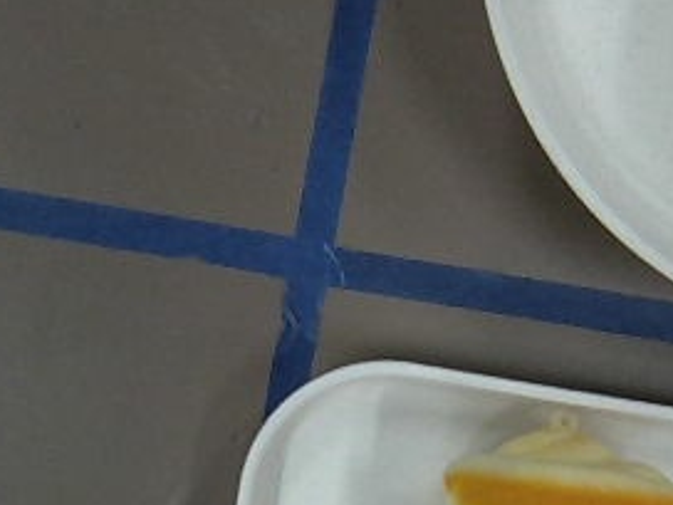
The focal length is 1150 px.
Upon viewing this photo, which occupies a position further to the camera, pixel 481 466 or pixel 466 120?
pixel 466 120

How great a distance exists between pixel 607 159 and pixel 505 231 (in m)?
0.029

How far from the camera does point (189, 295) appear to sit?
0.914ft

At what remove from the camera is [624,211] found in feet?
0.884

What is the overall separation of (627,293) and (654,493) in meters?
0.057

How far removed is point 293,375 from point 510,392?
5.2 cm

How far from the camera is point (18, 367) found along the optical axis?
273mm

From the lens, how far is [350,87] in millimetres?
285

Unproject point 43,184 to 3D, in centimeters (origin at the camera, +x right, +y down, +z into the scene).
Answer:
(-7.0, -1.7, 27.4)

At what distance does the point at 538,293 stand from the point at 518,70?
2.27 inches

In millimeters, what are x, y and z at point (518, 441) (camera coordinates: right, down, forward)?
(43, 45, 275)

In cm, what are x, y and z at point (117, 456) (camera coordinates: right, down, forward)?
(-5.3, 5.0, 27.6)

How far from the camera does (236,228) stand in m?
0.280

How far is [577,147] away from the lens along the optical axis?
271 millimetres

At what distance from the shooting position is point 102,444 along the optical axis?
275 millimetres

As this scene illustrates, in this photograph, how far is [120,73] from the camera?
0.277 meters

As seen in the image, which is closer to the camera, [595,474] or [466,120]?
[595,474]

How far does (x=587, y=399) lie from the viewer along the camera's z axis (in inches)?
11.00

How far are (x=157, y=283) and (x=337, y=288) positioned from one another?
0.044m

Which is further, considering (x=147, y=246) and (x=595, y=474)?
(x=147, y=246)

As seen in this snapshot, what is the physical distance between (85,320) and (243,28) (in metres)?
0.079
